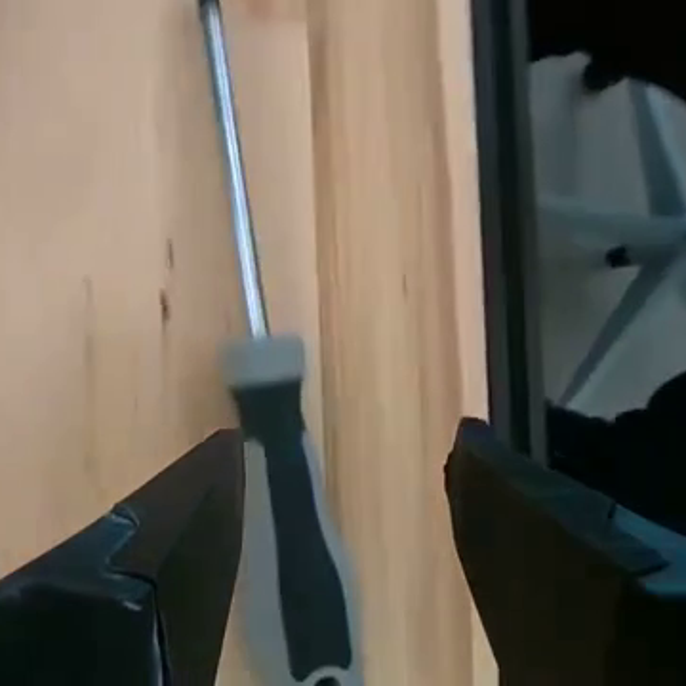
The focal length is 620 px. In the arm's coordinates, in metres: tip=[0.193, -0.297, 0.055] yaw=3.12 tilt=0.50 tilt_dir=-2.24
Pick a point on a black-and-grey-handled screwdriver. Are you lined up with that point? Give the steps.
Black-and-grey-handled screwdriver: pixel (279, 439)
Where the gripper would land: (257, 430)
Offset right in the picture ~ 0.006 m
Offset up in the picture ~ -0.003 m
Picture right, in the arm's axes = (cos(yaw), sin(yaw)) = (cos(3.12), sin(3.12)) = (-1.000, 0.022)
Picture up, in the arm's axes = (-sin(yaw), cos(yaw)) = (-0.022, -1.000)
Move = offset right * picture right + offset up * picture up = 0.006 * (-1.000, 0.022) + (-0.003) * (-0.022, -1.000) = (-0.006, 0.003) m
Target = tip + move = (0.193, -0.297) + (-0.006, 0.003) = (0.187, -0.294) m
Distance to move = sqrt((-0.006)**2 + 0.003**2) = 0.007 m
Lined up (within 0.02 m)? 0.007 < 0.02, so yes
